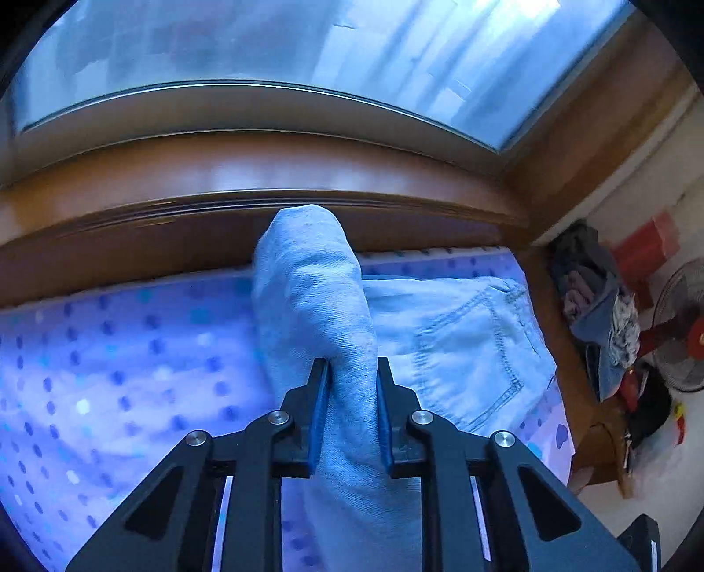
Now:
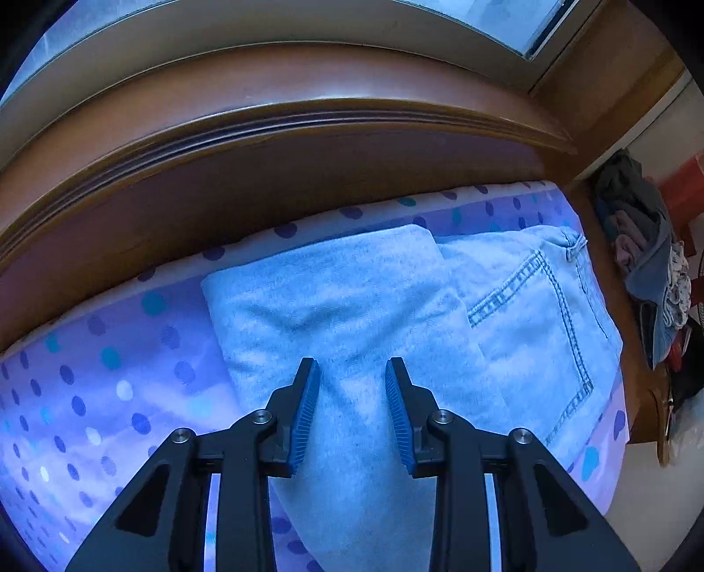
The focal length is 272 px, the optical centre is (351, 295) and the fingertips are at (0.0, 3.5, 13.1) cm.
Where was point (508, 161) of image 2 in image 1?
[470, 232]
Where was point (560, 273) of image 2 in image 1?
[500, 308]
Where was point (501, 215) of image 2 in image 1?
[460, 268]
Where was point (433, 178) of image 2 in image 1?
[410, 241]
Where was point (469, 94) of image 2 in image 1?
[443, 186]
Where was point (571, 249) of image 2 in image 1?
[510, 293]
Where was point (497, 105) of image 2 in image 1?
[465, 194]
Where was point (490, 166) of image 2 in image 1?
[456, 236]
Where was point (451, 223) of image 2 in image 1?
[423, 270]
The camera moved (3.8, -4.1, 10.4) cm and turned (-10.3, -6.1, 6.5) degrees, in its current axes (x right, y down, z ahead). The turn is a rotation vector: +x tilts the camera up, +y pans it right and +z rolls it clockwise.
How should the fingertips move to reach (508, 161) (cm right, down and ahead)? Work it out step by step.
In image 1: (470, 232)
Lens distortion: too large to triangulate
Depth by eye: about 19.9 cm
Right of the camera: about 14.6 cm
Down from the camera: about -12.4 cm
Offset = (right, down, depth) - fingertips = (14.6, -12.4, 19.9) - (0.0, 3.5, 13.1) = (14.6, -15.9, 6.8) cm
Would the fingertips close on that exact spot? no
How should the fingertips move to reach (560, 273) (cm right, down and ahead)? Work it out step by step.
In image 1: (500, 308)
Lens distortion: too large to triangulate
Depth by eye: about 17.9 cm
Right of the camera: about 17.7 cm
Down from the camera: about -1.9 cm
Offset = (right, down, depth) - fingertips = (17.7, -1.9, 17.9) - (0.0, 3.5, 13.1) = (17.7, -5.4, 4.8) cm
Would the fingertips close on that exact spot? no
